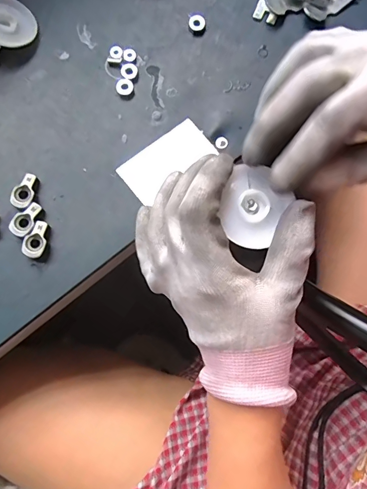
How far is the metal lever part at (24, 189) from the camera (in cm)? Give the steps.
Opposite edges: (37, 178), (13, 206)
Physical size ≈ 2.9 cm
Size in pixels = √((37 - 13)² + (206 - 178)²) = 37 px
Focal length ≈ 390 px
Distance = focal length × physical size / size in pixels = 390 × 2.9 / 37 = 30.6 cm
